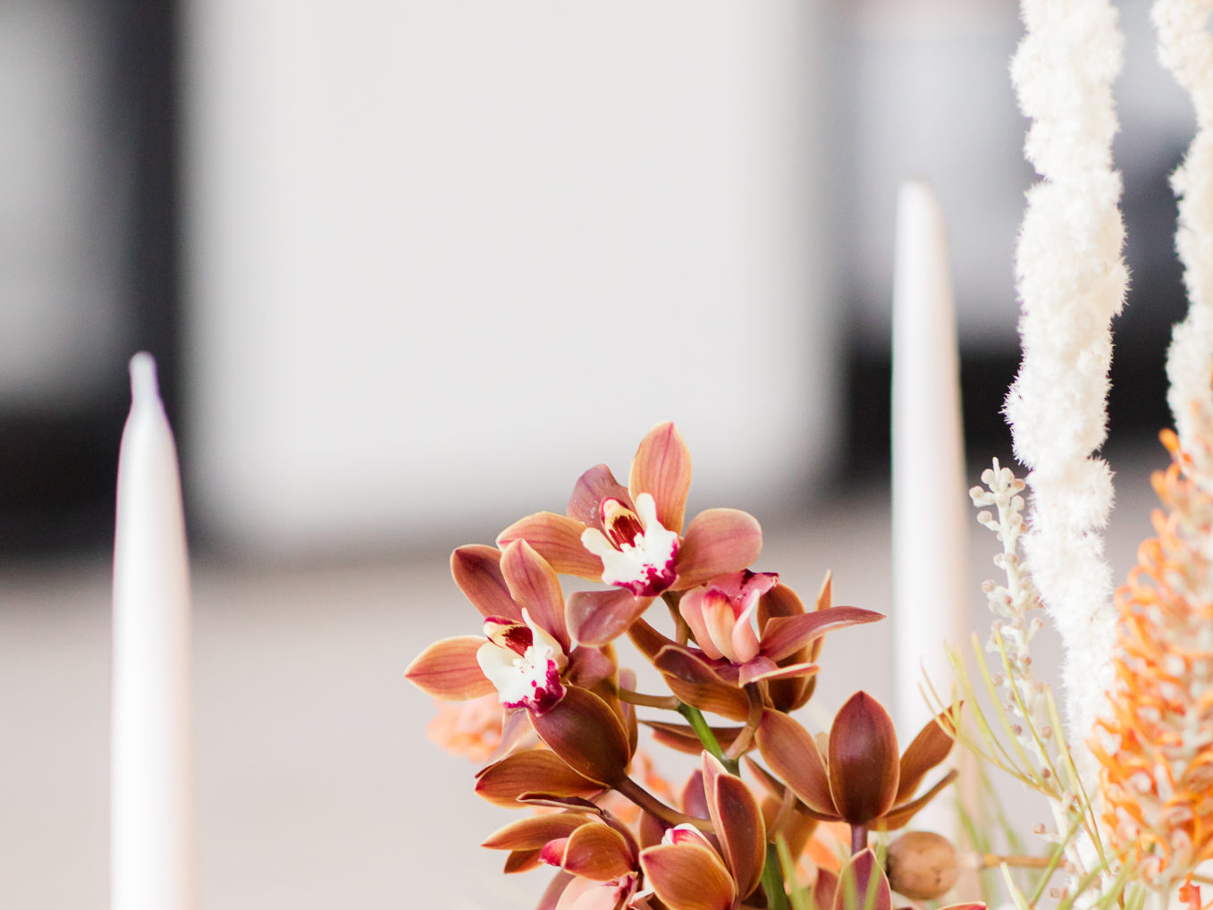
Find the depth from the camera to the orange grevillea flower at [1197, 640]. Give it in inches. 32.4
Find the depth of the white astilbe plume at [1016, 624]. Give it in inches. 38.2
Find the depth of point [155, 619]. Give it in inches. 34.1
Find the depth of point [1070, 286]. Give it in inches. 39.3
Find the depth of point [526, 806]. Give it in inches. 38.2
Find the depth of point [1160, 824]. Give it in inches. 33.7
